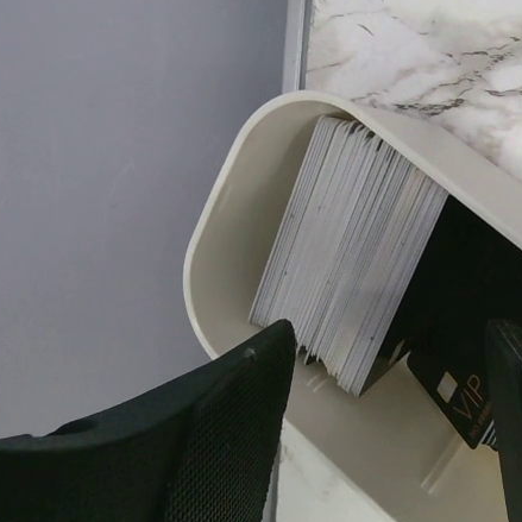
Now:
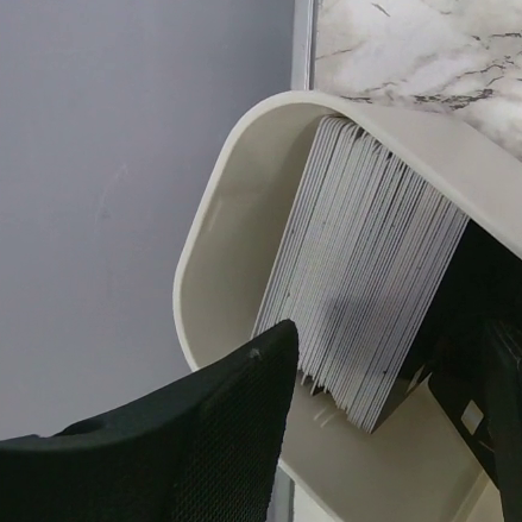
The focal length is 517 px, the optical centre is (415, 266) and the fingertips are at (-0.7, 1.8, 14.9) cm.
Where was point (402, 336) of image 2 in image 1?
[387, 307]
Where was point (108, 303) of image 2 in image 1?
[114, 286]
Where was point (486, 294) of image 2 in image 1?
[460, 271]
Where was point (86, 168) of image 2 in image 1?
[99, 161]
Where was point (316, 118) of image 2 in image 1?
[315, 116]
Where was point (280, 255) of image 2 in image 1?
[279, 236]
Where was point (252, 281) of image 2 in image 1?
[253, 259]
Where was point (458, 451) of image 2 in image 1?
[434, 416]
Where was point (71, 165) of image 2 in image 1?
[87, 159]
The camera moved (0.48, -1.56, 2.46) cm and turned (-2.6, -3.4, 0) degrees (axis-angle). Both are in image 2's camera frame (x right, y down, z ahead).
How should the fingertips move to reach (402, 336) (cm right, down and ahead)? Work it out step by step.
Match in image 1: (387, 307)
Lens distortion: small
Corrected for the turn = (387, 307) rotated by (2.6, 3.4, 0) degrees = (418, 283)
Parallax in y = 283 - 336 = -53 px
Pixels from centre = 283 - 266 = 17 px
Depth = (focal length * move down - pixels from centre * move ahead) / parallax = (517 * (-1.56) - 17 * 2.46) / (-53) = (-806.52 - 41.82) / (-53) = -848.34 / (-53) = 16.0 cm
Right of the camera = (x - centre x) * depth / focal length = (402 - 415) * 16.0 / 517 = -0.4 cm
Down from the camera = (y - centre y) * depth / focal length = (336 - 266) * 16.0 / 517 = 2.2 cm
From the fingertips = (right, down, depth) - fingertips = (-0.4, 2.2, 16.0) - (-0.7, 1.8, 14.9) = (0.3, 0.4, 1.1) cm
Between the fingers? maybe
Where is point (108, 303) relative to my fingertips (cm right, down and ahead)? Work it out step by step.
Match in image 1: (114, 286)
Lens distortion: small
Corrected for the turn = (114, 286) rotated by (2.6, 3.4, 0) degrees = (154, 262)
Parallax in x = 154 - 108 = 46 px
Pixels from centre = 154 - 415 = -261 px
Depth = (focal length * move right - pixels from centre * move ahead) / parallax = (517 * 0.48 - (-261) * 2.46) / 46 = (248.16 - (-642.06)) / 46 = 890.22 / 46 = 19.4 cm
Right of the camera = (x - centre x) * depth / focal length = (108 - 415) * 19.4 / 517 = -11.5 cm
Down from the camera = (y - centre y) * depth / focal length = (303 - 266) * 19.4 / 517 = 1.4 cm
From the fingertips = (right, down, depth) - fingertips = (-11.5, 1.4, 19.4) - (-0.7, 1.8, 14.9) = (-10.8, -0.4, 4.5) cm
Between the fingers? no
